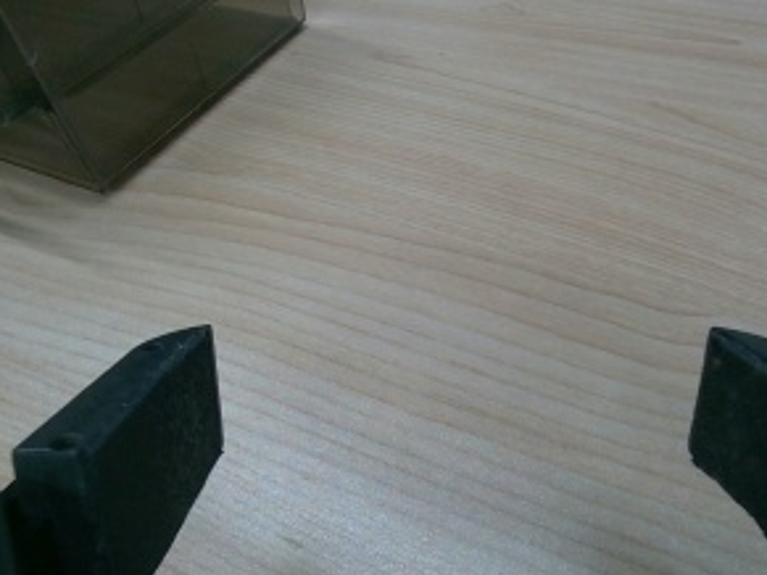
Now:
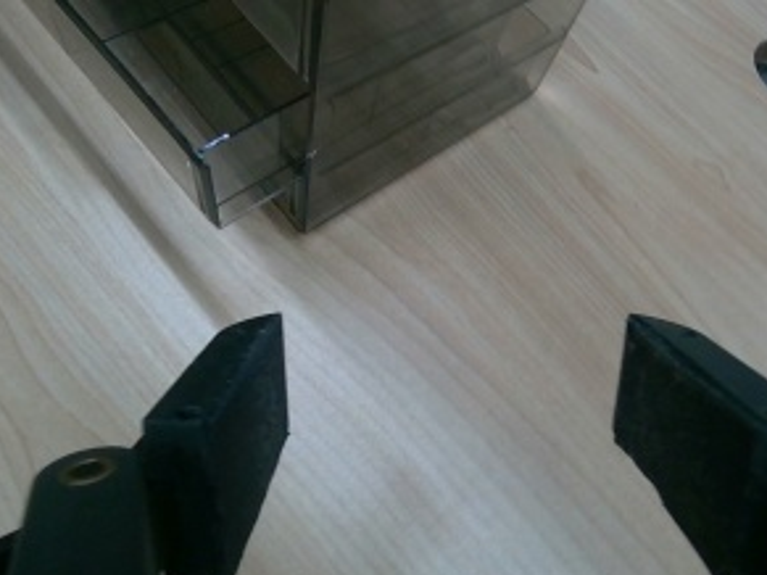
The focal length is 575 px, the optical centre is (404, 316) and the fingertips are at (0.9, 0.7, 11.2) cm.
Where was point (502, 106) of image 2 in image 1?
[275, 42]
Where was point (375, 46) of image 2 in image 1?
out of view
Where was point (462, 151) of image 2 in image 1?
[253, 84]
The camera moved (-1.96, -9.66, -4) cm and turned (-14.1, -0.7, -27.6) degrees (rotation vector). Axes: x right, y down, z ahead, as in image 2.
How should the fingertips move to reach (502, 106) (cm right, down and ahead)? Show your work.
In image 1: (275, 42)
Lens distortion: small
Without the rotation = (275, 42) rotated by (14.1, 0.7, 27.6) degrees = (464, -188)
Shift in y = -188 - 106 = -294 px
Pixels from centre = -188 - 316 = -504 px
Depth = (focal length * move down - pixels from centre * move ahead) / shift = (575 * (-9.66) - (-504) * (-4)) / (-294) = (-5554.5 - 2016) / (-294) = -7570.5 / (-294) = 25.8 cm
Right of the camera = (x - centre x) * depth / focal length = (502 - 404) * 25.8 / 575 = 4.4 cm
Down from the camera = (y - centre y) * depth / focal length = (106 - 316) * 25.8 / 575 = -9.4 cm
Offset = (right, down, depth) - fingertips = (4.4, -9.4, 25.8) - (0.9, 0.7, 11.2) = (3.5, -10.1, 14.6) cm
Would the fingertips close on that exact spot? no
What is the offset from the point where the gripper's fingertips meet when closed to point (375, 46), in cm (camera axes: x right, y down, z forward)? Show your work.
In image 1: out of view, so can't triangulate
Depth ~ 15.0 cm
Right of the camera = (x - centre x) * depth / focal length = (375 - 404) * 15.0 / 575 = -0.8 cm
Down from the camera = (y - centre y) * depth / focal length = (46 - 316) * 15.0 / 575 = -7.0 cm
Offset = (right, down, depth) - fingertips = (-0.8, -7.0, 15.0) - (0.9, 0.7, 11.2) = (-1.7, -7.7, 3.8) cm
Would the fingertips close on that exact spot? no
